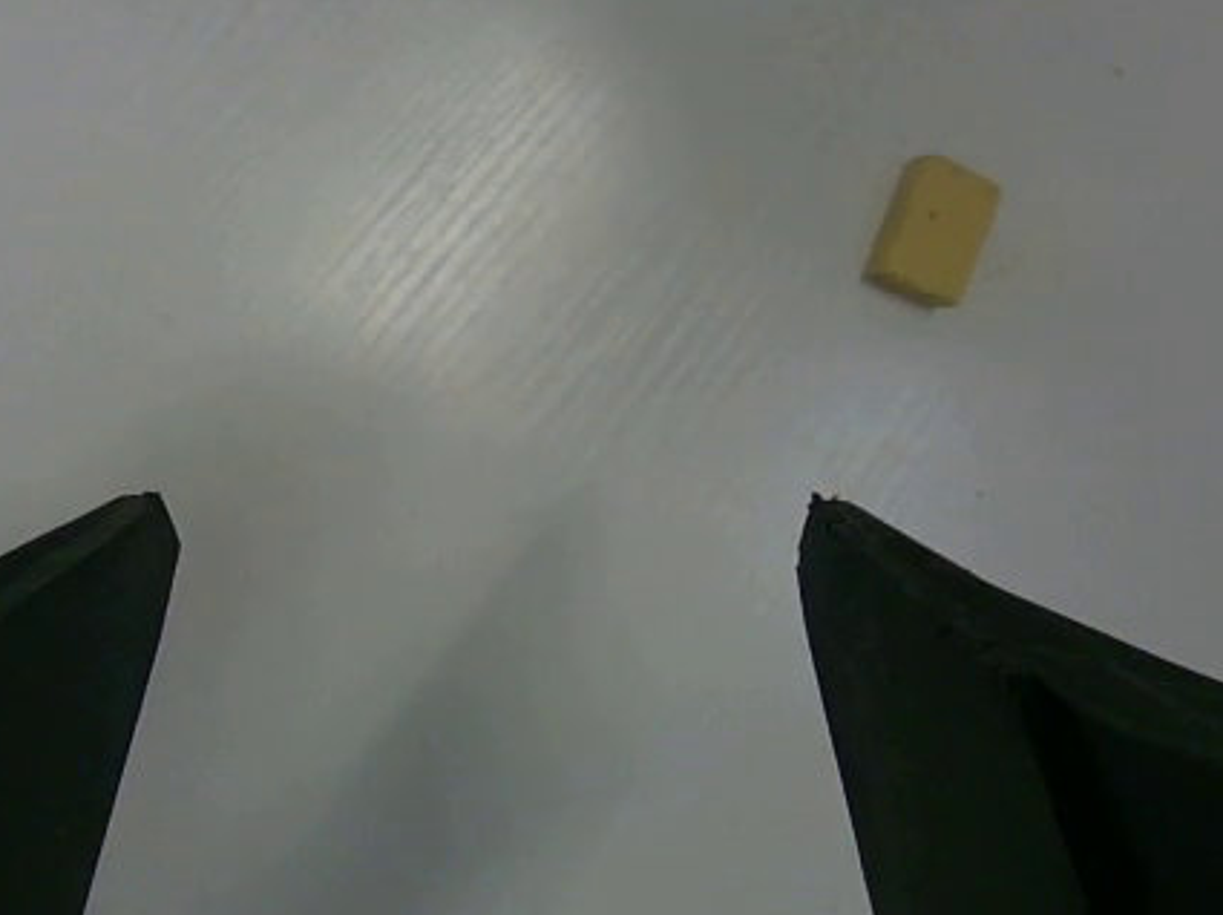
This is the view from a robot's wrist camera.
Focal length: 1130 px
How long is the tan eraser block seen at x=939, y=214 in actual size? Round it.

about 3 cm

How far off is the tan eraser block seen at x=939, y=214 from whoever took this picture? Round it.

about 28 cm

how wide is the tan eraser block seen at x=939, y=214, more than 1 cm?

yes

